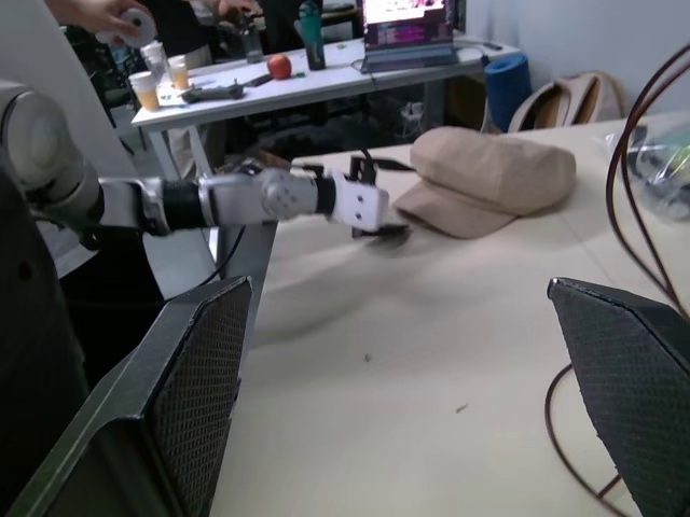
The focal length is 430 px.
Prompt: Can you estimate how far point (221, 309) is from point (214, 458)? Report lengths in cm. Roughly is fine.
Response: approx 3 centimeters

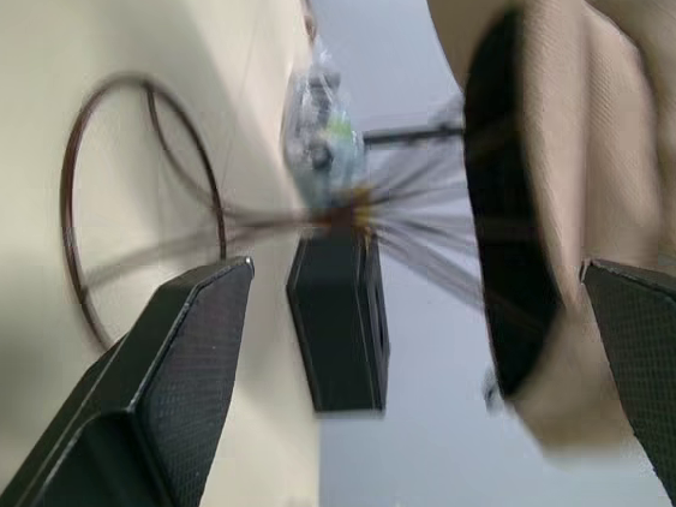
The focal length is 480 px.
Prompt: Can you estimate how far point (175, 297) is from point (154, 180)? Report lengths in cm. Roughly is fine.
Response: approx 17 centimeters

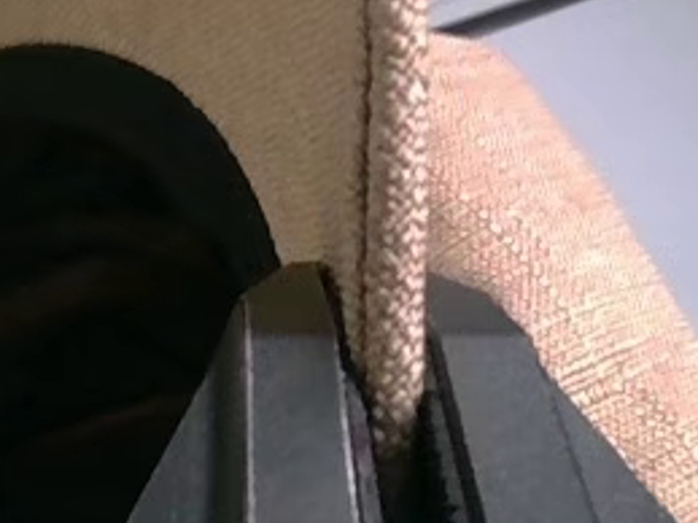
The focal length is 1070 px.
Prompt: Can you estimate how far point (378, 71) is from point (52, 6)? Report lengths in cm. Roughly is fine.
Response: approx 7 centimeters

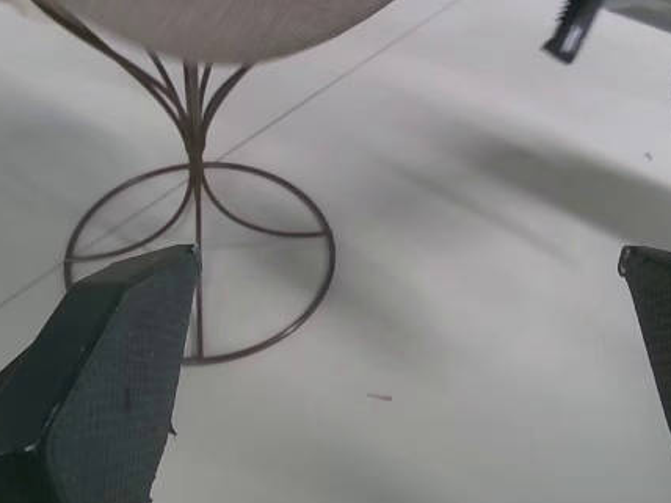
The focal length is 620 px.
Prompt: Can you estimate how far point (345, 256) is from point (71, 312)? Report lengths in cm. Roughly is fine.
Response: approx 29 centimeters

